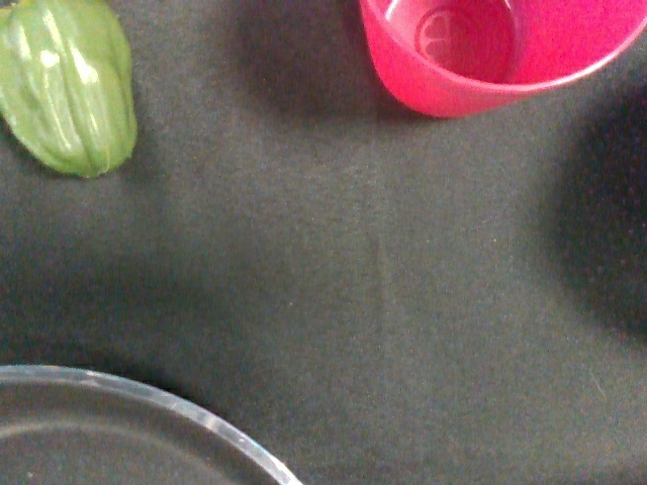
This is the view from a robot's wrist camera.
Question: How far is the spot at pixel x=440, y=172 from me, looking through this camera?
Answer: 22.8 cm

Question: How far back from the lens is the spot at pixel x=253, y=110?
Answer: 22.9 cm

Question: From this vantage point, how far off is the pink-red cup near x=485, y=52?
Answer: 22.6 cm

